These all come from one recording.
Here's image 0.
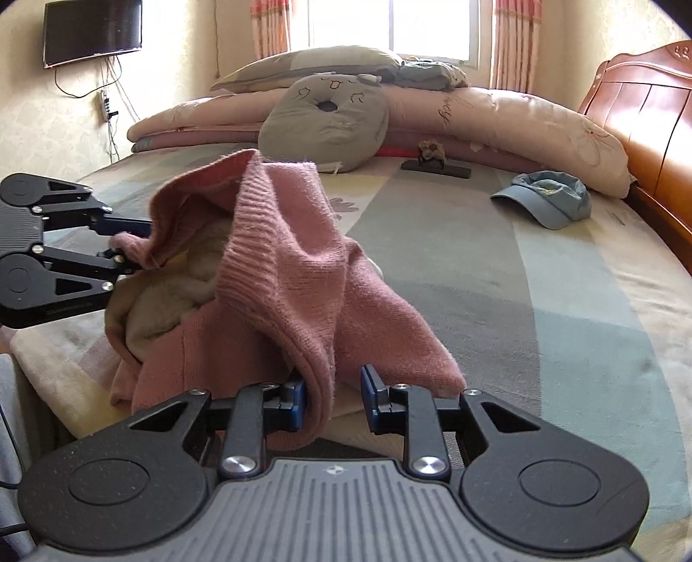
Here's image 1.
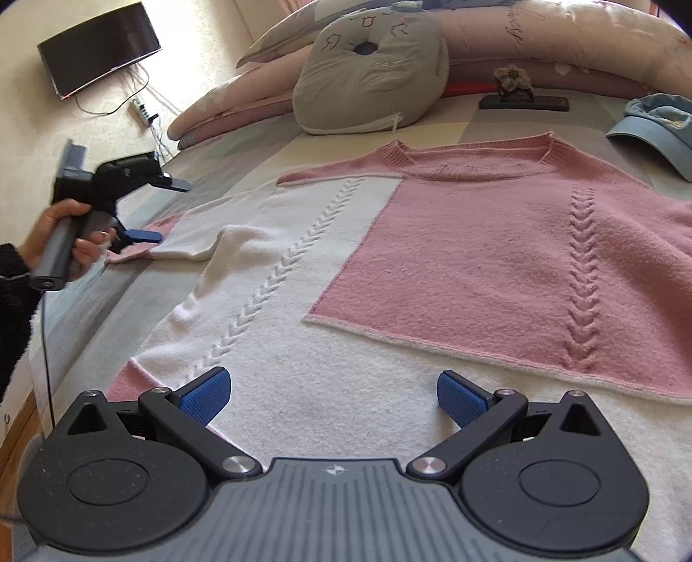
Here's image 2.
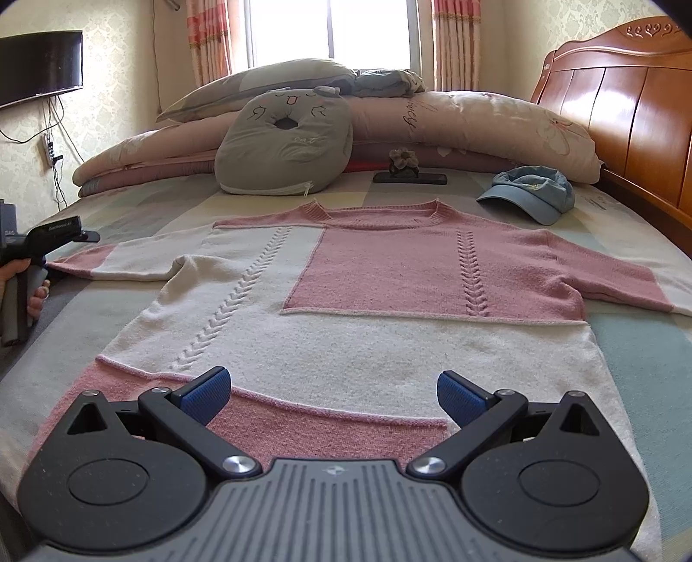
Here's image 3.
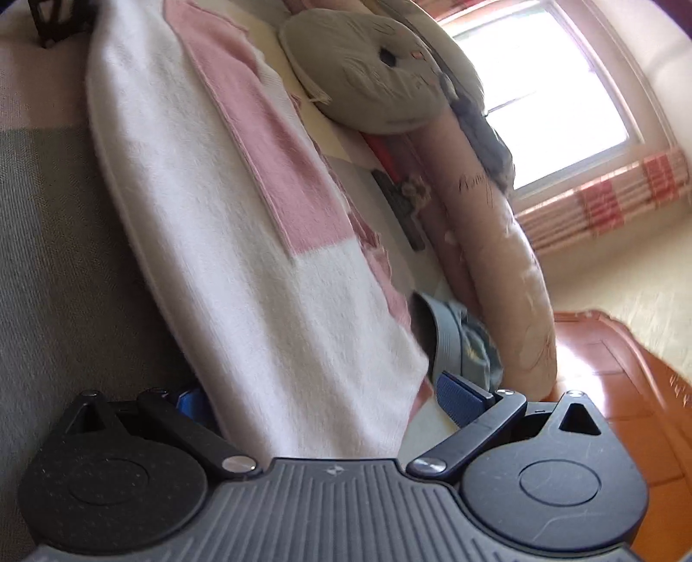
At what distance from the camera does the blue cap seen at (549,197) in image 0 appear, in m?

0.478 meters

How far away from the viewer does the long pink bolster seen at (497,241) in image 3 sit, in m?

0.611 meters

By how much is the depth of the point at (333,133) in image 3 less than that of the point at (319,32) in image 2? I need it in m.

1.462 meters

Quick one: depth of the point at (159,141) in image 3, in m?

0.137 meters

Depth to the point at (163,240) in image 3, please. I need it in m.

0.119 meters

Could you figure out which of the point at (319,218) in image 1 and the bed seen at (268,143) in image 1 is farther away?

the bed seen at (268,143) in image 1

